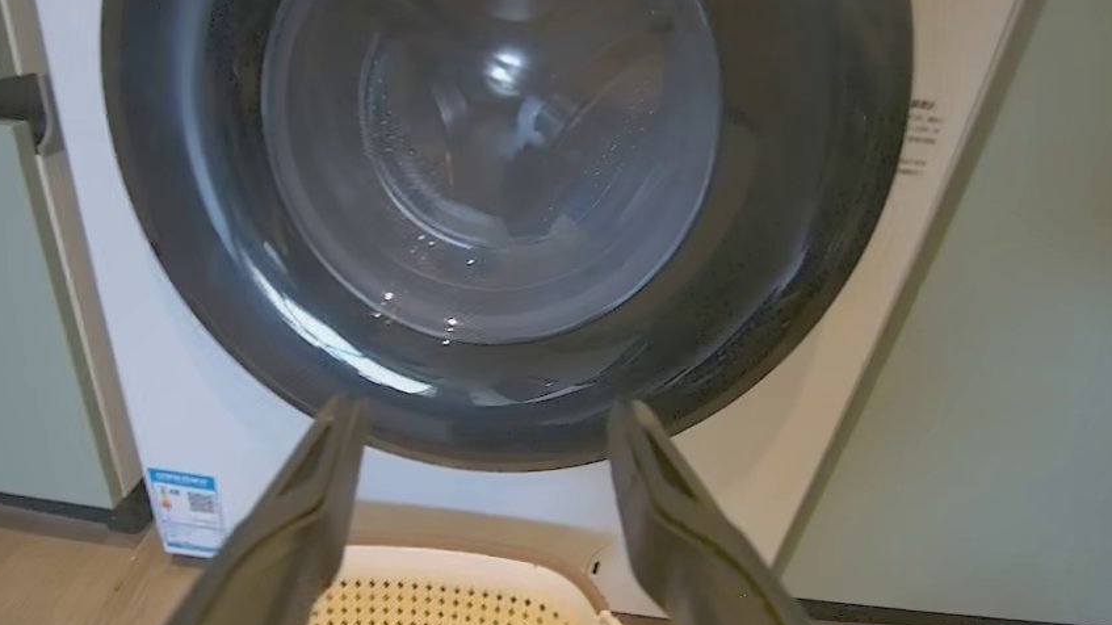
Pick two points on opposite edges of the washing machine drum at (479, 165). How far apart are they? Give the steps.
Actual size ≈ 47.6 cm
Edge pixels: (121, 165), (894, 165)
Apparent size = 894 - 121 = 773 px
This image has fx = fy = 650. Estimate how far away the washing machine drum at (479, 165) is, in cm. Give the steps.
Depth = focal length × actual size / apparent size = 650 × 47.6 / 773 = 40.0 cm
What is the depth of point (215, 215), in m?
0.455
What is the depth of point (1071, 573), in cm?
57.4
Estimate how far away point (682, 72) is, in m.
0.388
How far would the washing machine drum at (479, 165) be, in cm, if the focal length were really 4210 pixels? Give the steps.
Depth = focal length × actual size / apparent size = 4210 × 47.6 / 773 = 259.2 cm
